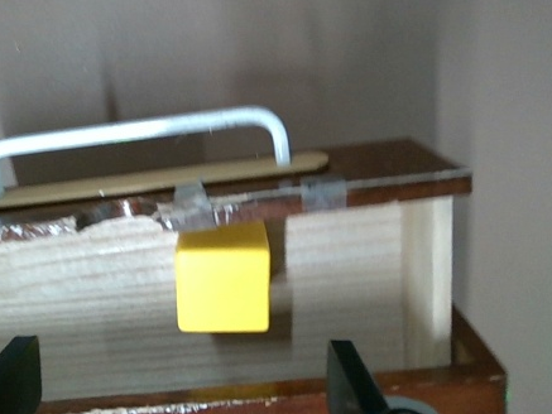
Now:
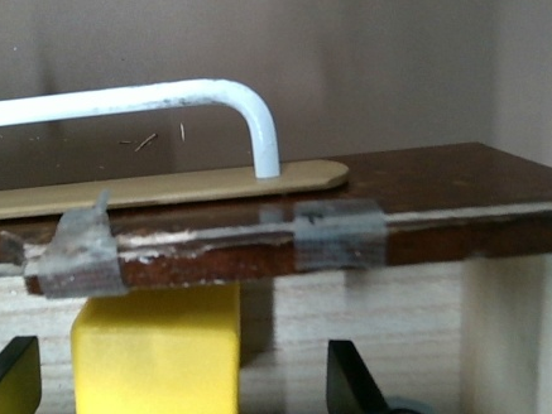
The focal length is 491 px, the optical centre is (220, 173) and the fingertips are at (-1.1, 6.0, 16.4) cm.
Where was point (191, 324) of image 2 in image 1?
[242, 247]
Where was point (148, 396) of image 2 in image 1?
[219, 288]
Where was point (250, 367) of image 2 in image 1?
[270, 282]
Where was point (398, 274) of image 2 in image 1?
[361, 219]
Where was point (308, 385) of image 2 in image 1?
[307, 293]
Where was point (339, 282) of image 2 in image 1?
[325, 226]
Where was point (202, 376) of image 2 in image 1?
[250, 276]
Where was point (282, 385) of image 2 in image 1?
[291, 294]
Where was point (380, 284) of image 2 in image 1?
[350, 226]
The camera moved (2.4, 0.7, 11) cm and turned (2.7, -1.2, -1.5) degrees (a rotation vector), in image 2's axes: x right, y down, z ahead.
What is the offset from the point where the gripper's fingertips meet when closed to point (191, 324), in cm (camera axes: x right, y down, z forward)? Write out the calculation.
Match in image 1: (242, 247)
Lens distortion: small
With the camera's turn undone = (242, 247) rotated by (-2.7, 1.2, 1.5) degrees = (250, 272)
Shift in x = 250 - 191 = 59 px
Pixels from centre = 250 - 220 = 30 px
Depth = (focal length · move right - pixels from centre · move ahead) / shift = (491 · 2.4 - 30 · 11) / 59 = (1178.4 - 330) / 59 = 848.4 / 59 = 14.4 cm
Right of the camera = (x - centre x) · depth / focal length = (191 - 220) · 14.4 / 491 = -0.9 cm
Down from the camera = (y - centre y) · depth / focal length = (324 - 173) · 14.4 / 491 = 4.4 cm
From the fingertips = (right, down, depth) - fingertips = (-0.9, 4.4, 14.4) - (-1.1, 6.0, 16.4) = (0.2, -1.6, -2.0) cm
Is that point where the fingertips would close? maybe
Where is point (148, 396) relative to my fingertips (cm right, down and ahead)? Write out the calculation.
Match in image 1: (219, 288)
Lens distortion: small
With the camera's turn undone = (219, 288) rotated by (-2.7, 1.2, 1.5) degrees = (226, 313)
Shift in y = 313 - 396 = -83 px
Pixels from centre = 313 - 173 = 140 px
Depth = (focal length · move down - pixels from centre · move ahead) / shift = (491 · 0.7 - 140 · 11) / (-83) = (343.7 - 1540) / (-83) = -1196.3 / (-83) = 14.4 cm
Right of the camera = (x - centre x) · depth / focal length = (148 - 220) · 14.4 / 491 = -2.1 cm
Down from the camera = (y - centre y) · depth / focal length = (396 - 173) · 14.4 / 491 = 6.5 cm
From the fingertips = (right, down, depth) - fingertips = (-2.1, 6.5, 14.4) - (-1.1, 6.0, 16.4) = (-1.0, 0.5, -2.0) cm
Is that point where the fingertips would close? yes
